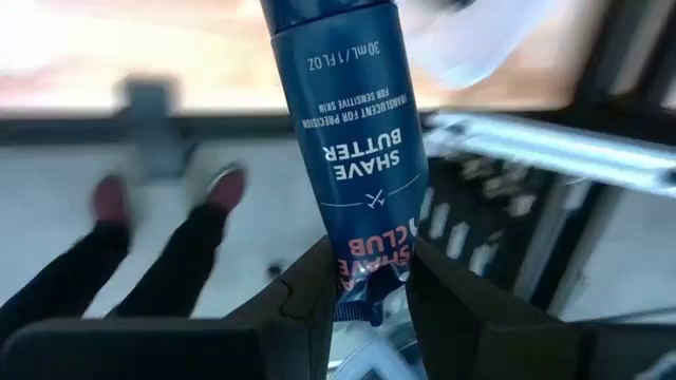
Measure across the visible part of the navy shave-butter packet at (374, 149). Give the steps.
Physical size ≈ 2.9 cm
Edge pixels: (306, 166), (422, 138)
Apparent size = √((422 - 306)² + (166 - 138)²) = 119 px
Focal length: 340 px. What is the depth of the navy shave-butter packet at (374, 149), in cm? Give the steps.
Distance from the camera = focal length × physical size / apparent size = 340 × 2.9 / 119 = 8.3 cm
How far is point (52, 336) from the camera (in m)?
0.034
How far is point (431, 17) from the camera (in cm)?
19.9
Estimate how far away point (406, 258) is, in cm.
8.8
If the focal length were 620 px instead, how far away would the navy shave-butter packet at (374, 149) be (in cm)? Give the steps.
Distance from the camera = focal length × physical size / apparent size = 620 × 2.9 / 119 = 15.1 cm
